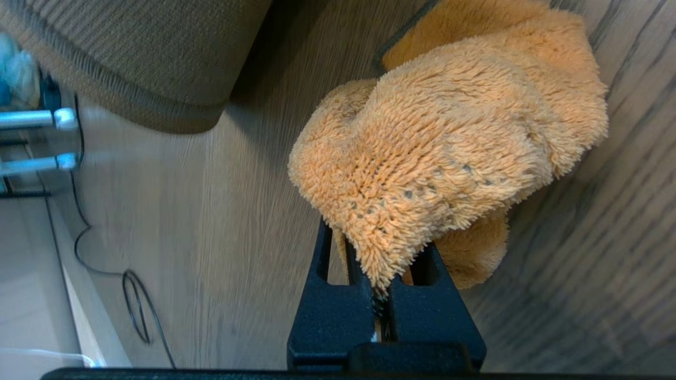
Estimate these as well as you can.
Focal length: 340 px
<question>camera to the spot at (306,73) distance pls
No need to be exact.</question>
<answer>roughly 23 centimetres</answer>
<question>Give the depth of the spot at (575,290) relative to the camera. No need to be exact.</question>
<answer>roughly 13 centimetres</answer>
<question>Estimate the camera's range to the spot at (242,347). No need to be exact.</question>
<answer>roughly 37 centimetres</answer>
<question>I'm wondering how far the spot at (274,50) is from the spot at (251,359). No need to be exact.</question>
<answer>roughly 31 centimetres</answer>
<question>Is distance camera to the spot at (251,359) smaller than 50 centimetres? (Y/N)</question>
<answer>Y</answer>
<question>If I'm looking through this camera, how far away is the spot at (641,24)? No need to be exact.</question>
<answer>roughly 11 centimetres</answer>
